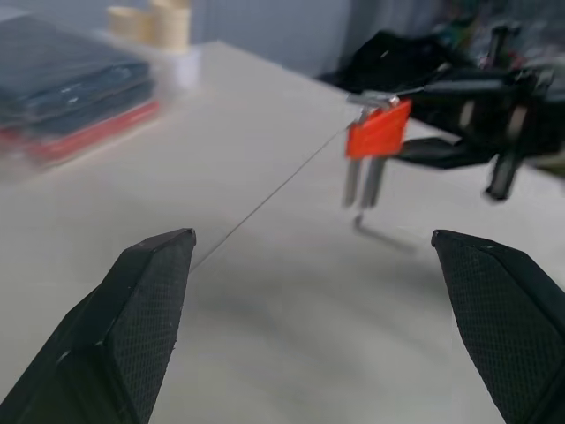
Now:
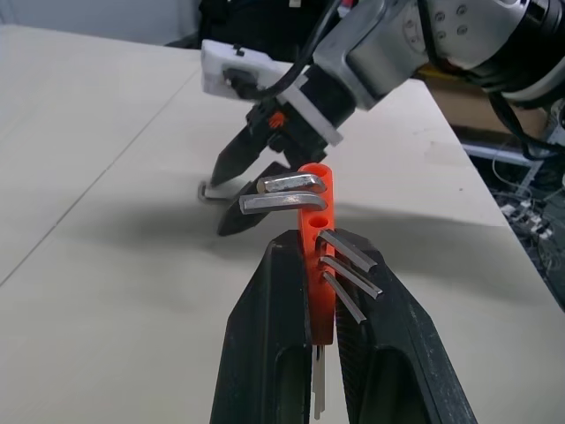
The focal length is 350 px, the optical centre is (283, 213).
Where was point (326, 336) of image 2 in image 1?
on the gripper
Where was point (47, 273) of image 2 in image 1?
[242, 245]
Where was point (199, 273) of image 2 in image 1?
[351, 286]
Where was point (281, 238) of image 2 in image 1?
on the gripper
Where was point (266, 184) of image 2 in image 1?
moved
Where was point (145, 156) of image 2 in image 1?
[312, 178]
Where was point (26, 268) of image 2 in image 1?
[228, 236]
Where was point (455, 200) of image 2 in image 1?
out of view
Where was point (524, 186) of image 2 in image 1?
out of view
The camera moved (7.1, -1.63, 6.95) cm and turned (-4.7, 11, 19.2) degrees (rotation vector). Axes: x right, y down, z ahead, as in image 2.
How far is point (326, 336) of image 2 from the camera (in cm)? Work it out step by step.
Same point in image 1: it moves with the camera, so can't triangulate
Depth ~ 8.3 cm
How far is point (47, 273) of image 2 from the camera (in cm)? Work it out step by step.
Same point in image 1: (242, 245)
Lens distortion: small
Corrected for the turn = (242, 245) rotated by (4.7, -11, -19.2) degrees = (182, 241)
Parallax in x = 182 - 47 = 135 px
Pixels from centre = 182 - 283 = -101 px
Depth = (focal length * move right - pixels from centre * move ahead) / parallax = (350 * 7.1 - (-101) * 6.95) / 135 = (2485 - (-701.95)) / 135 = 3186.95 / 135 = 23.6 cm
